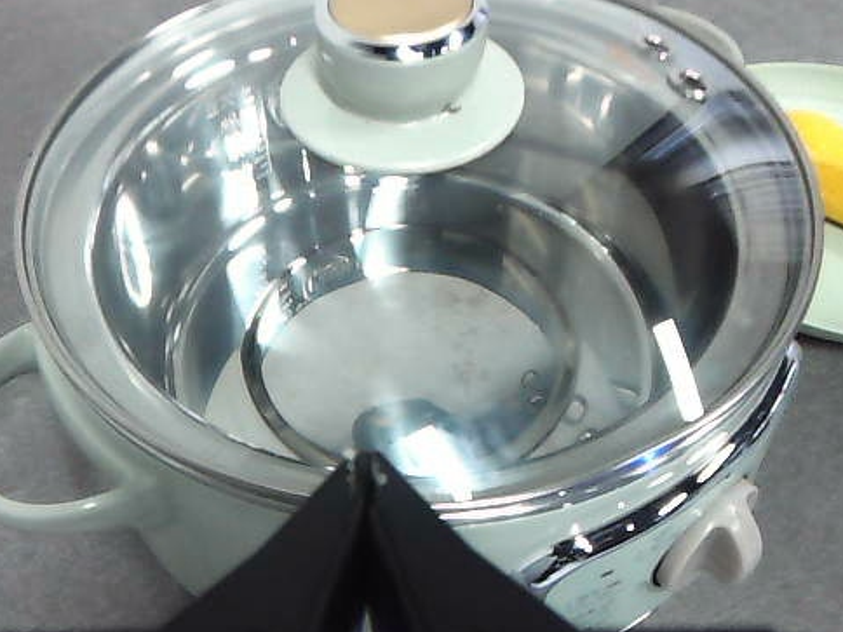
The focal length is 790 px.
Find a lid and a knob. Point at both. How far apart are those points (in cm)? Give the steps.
Lid: pixel (469, 223), depth: about 36.3 cm
Knob: pixel (721, 545), depth: about 22.6 cm
Offset across the image: about 12.1 cm
Depth offset = 36.3 - 22.6 = 13.7 cm
Straight-line distance = sqrt(offset across the image^2 + depth offset^2) = sqrt(12.1^2 + 13.7^2) = 18.3 cm
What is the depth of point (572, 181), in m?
0.328
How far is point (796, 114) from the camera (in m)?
0.412
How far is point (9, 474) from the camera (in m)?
0.351
